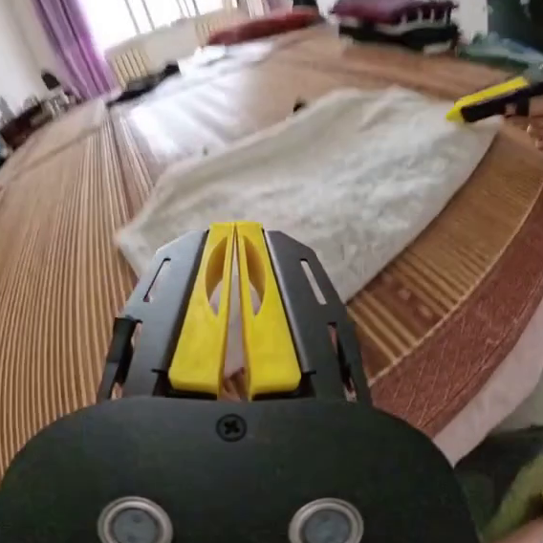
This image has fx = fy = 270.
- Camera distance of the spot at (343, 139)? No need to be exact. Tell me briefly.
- I'd say 50 cm.
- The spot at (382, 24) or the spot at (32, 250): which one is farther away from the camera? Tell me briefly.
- I'd go with the spot at (382, 24).
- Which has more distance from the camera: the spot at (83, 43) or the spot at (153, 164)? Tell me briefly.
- That would be the spot at (83, 43).
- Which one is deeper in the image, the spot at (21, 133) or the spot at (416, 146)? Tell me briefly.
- The spot at (21, 133) is more distant.
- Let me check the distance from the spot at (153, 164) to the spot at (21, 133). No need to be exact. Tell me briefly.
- They're about 303 cm apart.
